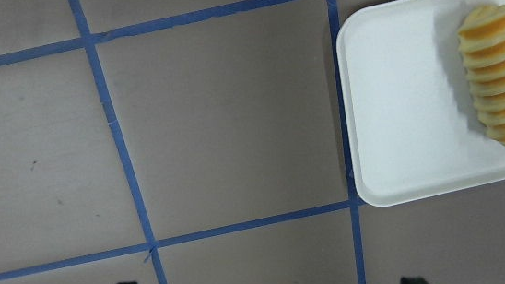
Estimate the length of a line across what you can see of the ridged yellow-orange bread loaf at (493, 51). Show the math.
Real span ~ 13.6 cm
Edge pixels: (493, 5), (493, 138)
Apparent span = 138 - 5 = 133 px
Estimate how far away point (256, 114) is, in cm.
45.0
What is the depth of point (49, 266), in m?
0.501
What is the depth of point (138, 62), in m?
0.424
